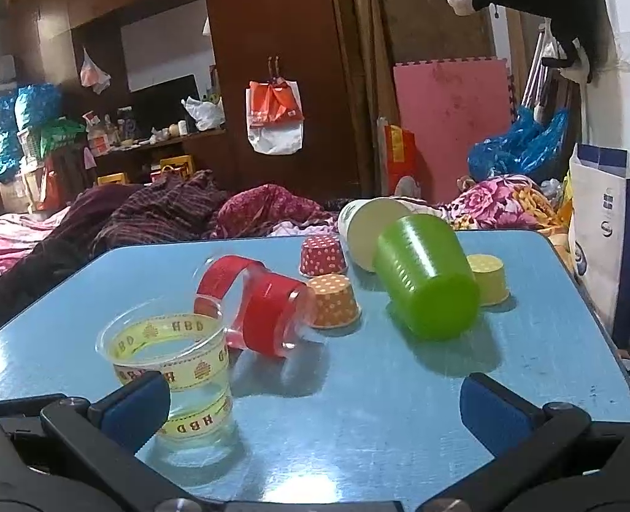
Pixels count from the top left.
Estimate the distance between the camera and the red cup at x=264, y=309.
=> It's about 30.6 cm away.
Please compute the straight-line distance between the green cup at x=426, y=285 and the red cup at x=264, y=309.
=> 11.0 cm or so.
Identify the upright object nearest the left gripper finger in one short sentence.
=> It is a clear plastic cup with yellow printed bands.
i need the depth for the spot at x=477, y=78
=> The camera is 253.8 cm from the spot at x=477, y=78.
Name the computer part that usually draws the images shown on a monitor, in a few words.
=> The graphics processor (GPU)
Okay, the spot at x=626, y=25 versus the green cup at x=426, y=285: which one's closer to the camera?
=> The green cup at x=426, y=285 is closer to the camera.
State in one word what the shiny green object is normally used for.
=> Drinking
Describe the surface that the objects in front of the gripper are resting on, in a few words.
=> A light blue tabletop
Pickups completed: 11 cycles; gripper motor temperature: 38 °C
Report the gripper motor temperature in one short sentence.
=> The gripper motor temperature is 38 °C.
